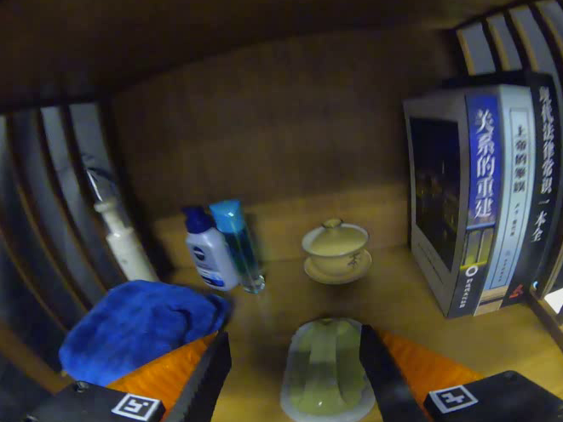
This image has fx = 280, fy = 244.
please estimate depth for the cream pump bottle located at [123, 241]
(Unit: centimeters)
36.8 centimeters
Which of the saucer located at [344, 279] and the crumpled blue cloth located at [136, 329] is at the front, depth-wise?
the crumpled blue cloth
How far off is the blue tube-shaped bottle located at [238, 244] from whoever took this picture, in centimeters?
35.1 centimeters
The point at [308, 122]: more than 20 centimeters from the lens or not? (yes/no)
yes
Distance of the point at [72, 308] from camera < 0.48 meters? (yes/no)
yes
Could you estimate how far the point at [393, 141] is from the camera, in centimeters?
36.2 centimeters
